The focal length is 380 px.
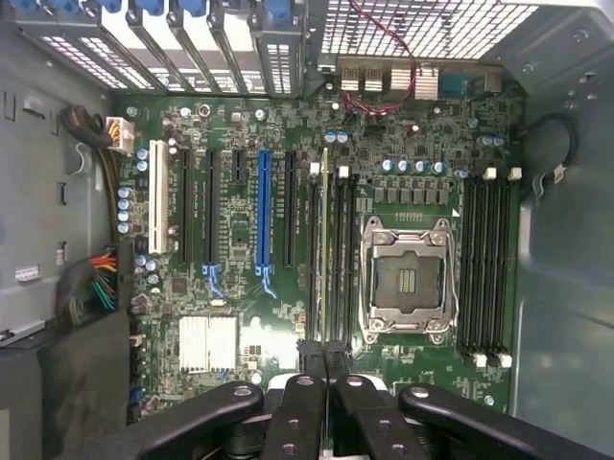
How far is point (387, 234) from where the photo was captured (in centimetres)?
30.3

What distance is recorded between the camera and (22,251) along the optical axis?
0.206m

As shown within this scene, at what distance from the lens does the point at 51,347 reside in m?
0.196

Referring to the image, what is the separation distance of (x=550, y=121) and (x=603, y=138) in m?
0.052

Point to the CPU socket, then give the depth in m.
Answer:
[409,278], 0.306 m

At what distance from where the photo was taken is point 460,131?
12.00 inches

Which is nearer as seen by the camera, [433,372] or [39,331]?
[39,331]

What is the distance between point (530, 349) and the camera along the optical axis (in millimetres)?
294

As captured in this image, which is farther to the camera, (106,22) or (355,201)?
(355,201)

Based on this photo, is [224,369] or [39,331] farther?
[224,369]

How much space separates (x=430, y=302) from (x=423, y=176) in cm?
10.2

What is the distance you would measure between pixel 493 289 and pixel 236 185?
22.6cm

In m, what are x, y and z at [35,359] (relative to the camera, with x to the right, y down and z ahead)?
(-0.134, 0.062, 0.185)

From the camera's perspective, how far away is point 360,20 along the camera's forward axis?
215 millimetres

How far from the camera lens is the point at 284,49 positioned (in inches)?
8.25

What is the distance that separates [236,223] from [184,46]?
5.28 inches

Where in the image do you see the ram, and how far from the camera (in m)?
[324,249], 0.298 m

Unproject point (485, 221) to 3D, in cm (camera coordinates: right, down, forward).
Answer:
(14.6, -1.0, 30.6)

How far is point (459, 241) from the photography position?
12.15 inches
